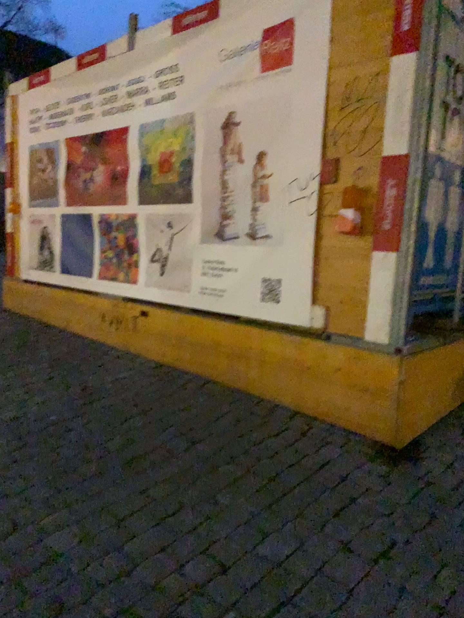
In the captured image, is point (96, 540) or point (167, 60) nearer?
point (96, 540)

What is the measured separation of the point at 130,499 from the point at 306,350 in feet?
4.50

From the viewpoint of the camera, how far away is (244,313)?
352 centimetres

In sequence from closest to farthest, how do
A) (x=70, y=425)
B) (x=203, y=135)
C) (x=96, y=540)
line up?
(x=96, y=540) < (x=70, y=425) < (x=203, y=135)

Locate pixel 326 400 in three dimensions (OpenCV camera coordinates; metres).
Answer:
(0.56, 0.58, 3.04)

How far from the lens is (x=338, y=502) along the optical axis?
2.25m

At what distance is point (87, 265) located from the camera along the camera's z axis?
16.1 feet

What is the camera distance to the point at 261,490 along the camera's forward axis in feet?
7.66

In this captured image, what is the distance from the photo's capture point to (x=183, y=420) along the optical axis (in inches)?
119

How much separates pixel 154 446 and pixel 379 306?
1.42 meters

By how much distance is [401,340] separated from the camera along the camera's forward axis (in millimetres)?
2723

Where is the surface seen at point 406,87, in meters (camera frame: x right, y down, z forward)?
(0.89, -1.09, 2.60)

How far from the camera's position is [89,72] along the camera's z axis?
15.3 ft

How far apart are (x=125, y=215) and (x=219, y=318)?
4.53 feet

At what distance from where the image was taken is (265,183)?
10.8 ft

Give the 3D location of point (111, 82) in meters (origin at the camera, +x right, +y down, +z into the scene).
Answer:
(-1.03, -1.90, 4.43)

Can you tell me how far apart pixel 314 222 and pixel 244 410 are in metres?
1.23

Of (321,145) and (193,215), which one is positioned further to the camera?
(193,215)

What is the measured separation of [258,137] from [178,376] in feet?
5.79

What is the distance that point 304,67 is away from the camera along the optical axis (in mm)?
3041

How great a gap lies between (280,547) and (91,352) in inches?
113

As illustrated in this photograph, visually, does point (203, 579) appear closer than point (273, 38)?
Yes

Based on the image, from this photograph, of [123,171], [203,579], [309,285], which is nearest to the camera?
[203,579]
